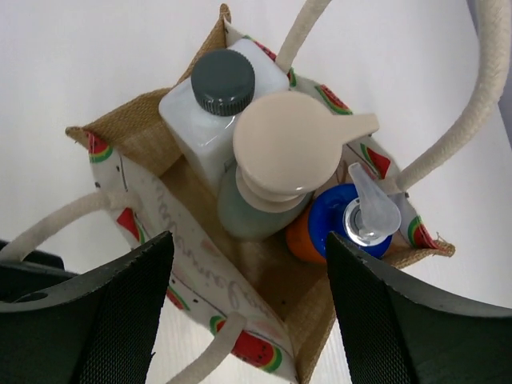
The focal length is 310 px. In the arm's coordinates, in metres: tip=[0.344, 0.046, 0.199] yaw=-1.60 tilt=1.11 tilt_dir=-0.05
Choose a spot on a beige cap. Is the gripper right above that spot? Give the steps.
Beige cap: pixel (289, 138)
Where the gripper would land: (244, 255)
Offset right in the picture ≈ 0.017 m
Offset up in the picture ≈ 0.041 m
Picture right, in the arm's axes = (cos(yaw), sin(yaw)) = (cos(-1.60), sin(-1.60)) = (-0.029, -1.000)
Picture up, in the arm's axes = (-sin(yaw), cos(yaw)) = (1.000, -0.029)
Move = offset right × picture right + offset up × picture up = 0.017 × (-0.029, -1.000) + 0.041 × (1.000, -0.029) = (0.041, -0.018) m
Target = tip + move = (0.344, 0.046) + (0.041, -0.018) = (0.385, 0.028) m
Length of the move = √(0.041² + (-0.018)²) = 0.045 m
Lined up (within 0.02 m)? 0.045 ≥ 0.02, so no
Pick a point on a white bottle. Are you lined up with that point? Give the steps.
White bottle: pixel (200, 111)
Where the gripper would land: (244, 255)
Offset right in the picture ≈ -0.028 m
Offset up in the picture ≈ 0.073 m
Picture right, in the arm's axes = (cos(yaw), sin(yaw)) = (cos(-1.60), sin(-1.60)) = (-0.029, -1.000)
Picture up, in the arm's axes = (-sin(yaw), cos(yaw)) = (1.000, -0.029)
Move = offset right × picture right + offset up × picture up = -0.028 × (-0.029, -1.000) + 0.073 × (1.000, -0.029) = (0.074, 0.026) m
Target = tip + move = (0.344, 0.046) + (0.074, 0.026) = (0.418, 0.072) m
Length of the move = √(0.074² + 0.026²) = 0.078 m
Lined up (within 0.02 m)? 0.078 ≥ 0.02, so no
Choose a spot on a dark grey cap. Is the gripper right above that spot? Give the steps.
Dark grey cap: pixel (222, 74)
Where the gripper would land: (244, 255)
Offset right in the picture ≈ -0.015 m
Offset up in the picture ≈ 0.088 m
Picture right, in the arm's axes = (cos(yaw), sin(yaw)) = (cos(-1.60), sin(-1.60)) = (-0.029, -1.000)
Picture up, in the arm's axes = (-sin(yaw), cos(yaw)) = (1.000, -0.029)
Move = offset right × picture right + offset up × picture up = -0.015 × (-0.029, -1.000) + 0.088 × (1.000, -0.029) = (0.088, 0.012) m
Target = tip + move = (0.344, 0.046) + (0.088, 0.012) = (0.432, 0.058) m
Length of the move = √(0.088² + 0.012²) = 0.089 m
Lined up (within 0.02 m)? 0.089 ≥ 0.02, so no
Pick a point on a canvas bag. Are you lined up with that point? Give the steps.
Canvas bag: pixel (296, 291)
Where the gripper would land: (244, 255)
Offset right in the picture ≈ 0.052 m
Offset up in the picture ≈ -0.036 m
Picture right, in the arm's axes = (cos(yaw), sin(yaw)) = (cos(-1.60), sin(-1.60)) = (-0.029, -1.000)
Picture up, in the arm's axes = (-sin(yaw), cos(yaw)) = (1.000, -0.029)
Move = offset right × picture right + offset up × picture up = 0.052 × (-0.029, -1.000) + (-0.036) × (1.000, -0.029) = (-0.038, -0.051) m
Target = tip + move = (0.344, 0.046) + (-0.038, -0.051) = (0.306, -0.005) m
Length of the move = √((-0.038)² + (-0.051)²) = 0.064 m
Lined up (within 0.02 m)? 0.064 ≥ 0.02, so no
